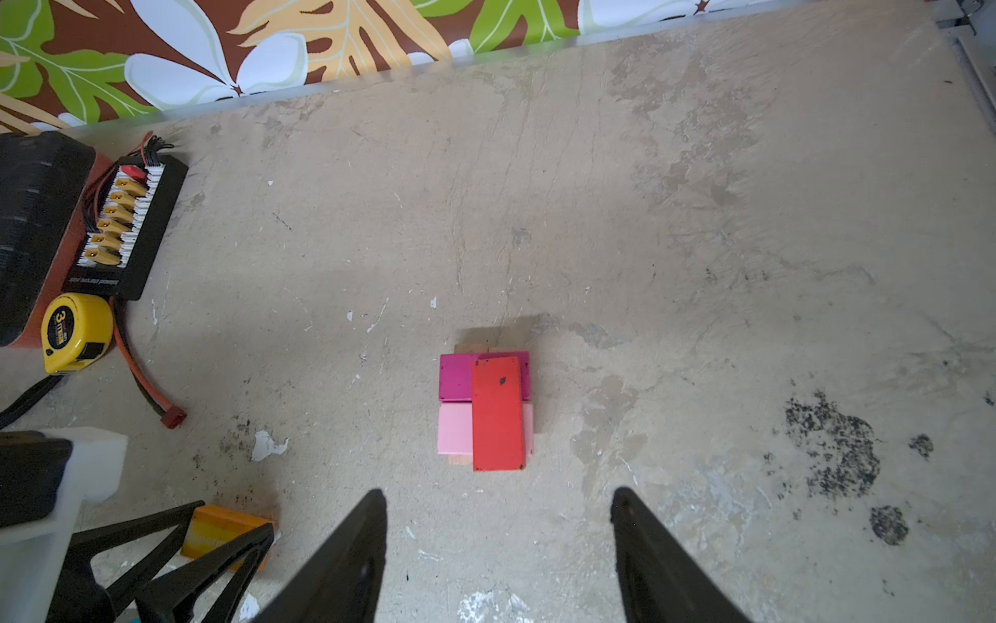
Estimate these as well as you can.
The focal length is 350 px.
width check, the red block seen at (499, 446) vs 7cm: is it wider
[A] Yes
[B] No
B
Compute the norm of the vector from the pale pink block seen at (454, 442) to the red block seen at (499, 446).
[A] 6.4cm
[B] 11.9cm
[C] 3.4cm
C
